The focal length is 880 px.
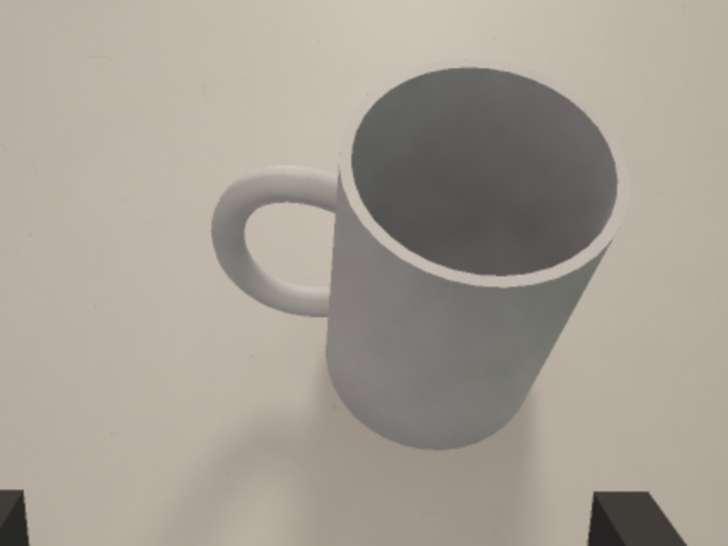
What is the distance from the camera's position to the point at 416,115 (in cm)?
25.3

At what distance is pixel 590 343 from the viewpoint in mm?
317

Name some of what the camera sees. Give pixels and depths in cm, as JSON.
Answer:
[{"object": "mug", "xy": [457, 205], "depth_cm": 29.3}]

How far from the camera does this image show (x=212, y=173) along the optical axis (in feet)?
1.138

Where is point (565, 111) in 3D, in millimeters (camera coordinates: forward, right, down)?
(242, 54, -43)

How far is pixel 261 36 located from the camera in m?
0.389

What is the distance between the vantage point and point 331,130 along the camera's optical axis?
0.363m

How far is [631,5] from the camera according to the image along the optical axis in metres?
0.415

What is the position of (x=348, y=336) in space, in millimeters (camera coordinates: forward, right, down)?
(260, -5, 19)

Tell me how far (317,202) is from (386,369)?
5.3 cm

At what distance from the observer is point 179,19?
392 millimetres

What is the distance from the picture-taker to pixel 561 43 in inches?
15.70
